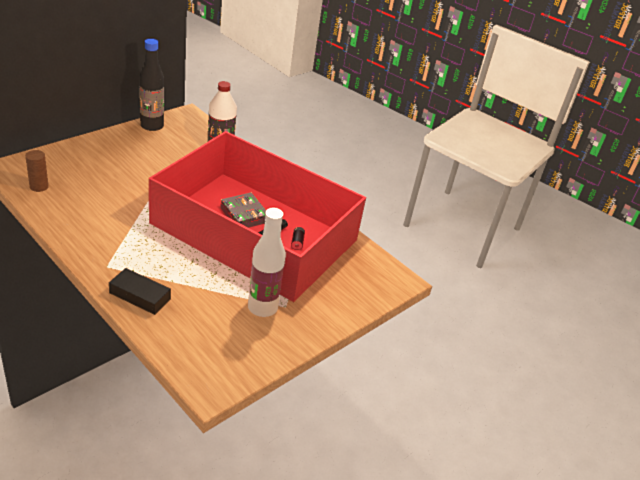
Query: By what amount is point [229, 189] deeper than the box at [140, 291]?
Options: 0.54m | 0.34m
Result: 0.34m
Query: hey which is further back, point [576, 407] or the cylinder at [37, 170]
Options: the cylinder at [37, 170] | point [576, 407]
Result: point [576, 407]
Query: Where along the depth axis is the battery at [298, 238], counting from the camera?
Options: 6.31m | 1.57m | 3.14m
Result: 1.57m
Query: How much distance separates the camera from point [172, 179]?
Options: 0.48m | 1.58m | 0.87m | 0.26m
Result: 1.58m
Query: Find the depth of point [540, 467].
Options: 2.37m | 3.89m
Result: 2.37m
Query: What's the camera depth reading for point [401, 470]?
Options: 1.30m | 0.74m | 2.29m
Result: 2.29m
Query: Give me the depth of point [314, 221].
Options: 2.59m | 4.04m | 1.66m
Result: 1.66m
